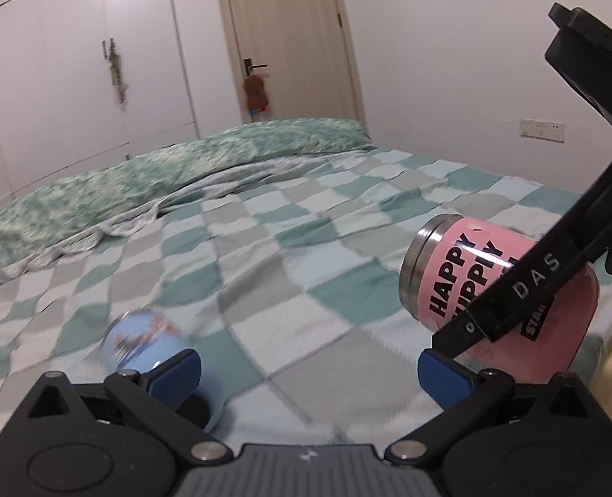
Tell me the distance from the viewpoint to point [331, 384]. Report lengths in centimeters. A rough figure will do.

26 centimeters

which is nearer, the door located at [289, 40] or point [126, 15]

Point [126, 15]

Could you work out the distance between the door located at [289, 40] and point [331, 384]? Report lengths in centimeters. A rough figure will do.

236 centimeters

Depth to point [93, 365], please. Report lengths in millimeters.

301 millimeters

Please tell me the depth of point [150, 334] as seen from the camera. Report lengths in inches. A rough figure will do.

9 inches

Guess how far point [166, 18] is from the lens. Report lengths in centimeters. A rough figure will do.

167 centimeters

